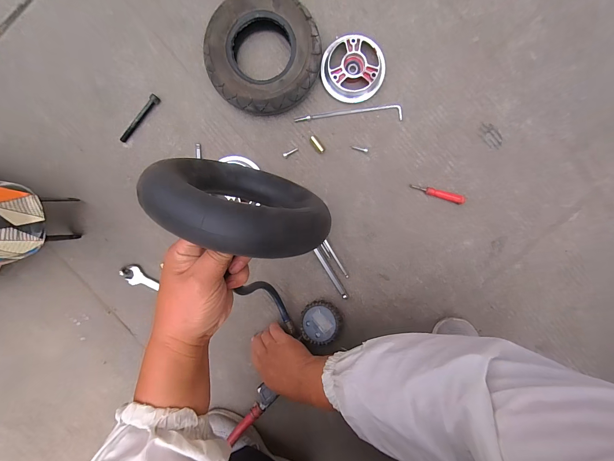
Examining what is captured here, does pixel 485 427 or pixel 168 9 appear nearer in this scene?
pixel 485 427

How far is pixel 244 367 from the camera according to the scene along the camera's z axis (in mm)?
517

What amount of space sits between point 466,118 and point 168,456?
0.585 m

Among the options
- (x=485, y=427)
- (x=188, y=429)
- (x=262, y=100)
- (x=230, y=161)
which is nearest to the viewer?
(x=485, y=427)

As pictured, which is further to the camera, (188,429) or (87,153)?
(87,153)

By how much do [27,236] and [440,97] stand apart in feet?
2.062

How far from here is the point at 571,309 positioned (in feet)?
1.653

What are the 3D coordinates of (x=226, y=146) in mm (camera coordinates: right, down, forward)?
(-140, -147, 492)

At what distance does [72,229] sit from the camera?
0.512 m

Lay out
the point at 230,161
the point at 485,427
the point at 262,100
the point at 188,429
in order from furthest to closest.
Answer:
the point at 230,161 → the point at 262,100 → the point at 188,429 → the point at 485,427

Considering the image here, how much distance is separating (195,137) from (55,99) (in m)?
0.256

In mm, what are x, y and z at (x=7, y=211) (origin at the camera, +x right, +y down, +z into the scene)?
(-356, -23, 335)

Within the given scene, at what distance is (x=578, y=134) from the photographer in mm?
476

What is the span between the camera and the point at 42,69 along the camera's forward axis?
1.622 ft

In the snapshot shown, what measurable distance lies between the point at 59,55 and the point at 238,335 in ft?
1.929

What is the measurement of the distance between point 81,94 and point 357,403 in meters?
0.638

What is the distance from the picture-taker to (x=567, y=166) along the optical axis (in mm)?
477

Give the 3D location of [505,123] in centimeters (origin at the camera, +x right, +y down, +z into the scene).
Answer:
(33.8, -18.2, 47.9)

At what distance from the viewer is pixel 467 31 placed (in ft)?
1.518

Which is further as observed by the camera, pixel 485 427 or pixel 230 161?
pixel 230 161

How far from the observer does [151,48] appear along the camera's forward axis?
0.483 meters

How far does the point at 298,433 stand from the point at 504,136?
666 mm

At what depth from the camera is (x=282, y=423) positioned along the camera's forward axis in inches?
21.94
